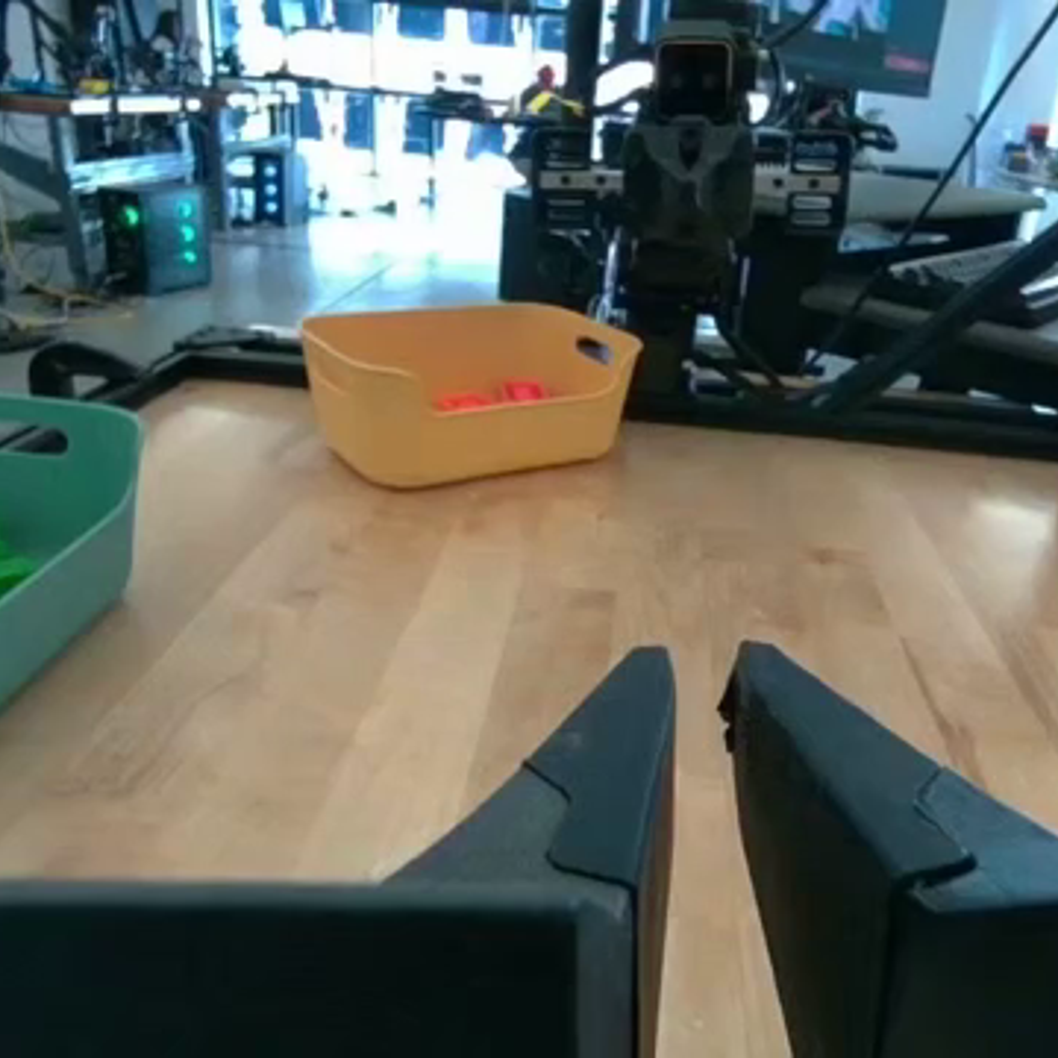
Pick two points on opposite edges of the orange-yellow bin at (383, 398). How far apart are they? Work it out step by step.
Actual size ≈ 19.5 cm
Edge pixels: (316, 404), (627, 384)
Size in the image = √((627 - 316)² + (404 - 384)²) = 312 px
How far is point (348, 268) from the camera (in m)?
4.64
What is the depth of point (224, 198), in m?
4.75
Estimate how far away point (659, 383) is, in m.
0.74
